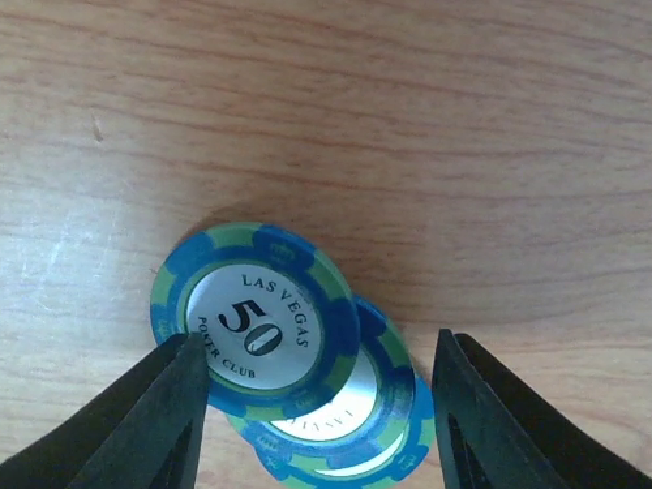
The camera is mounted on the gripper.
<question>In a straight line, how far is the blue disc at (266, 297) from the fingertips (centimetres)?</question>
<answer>2</answer>
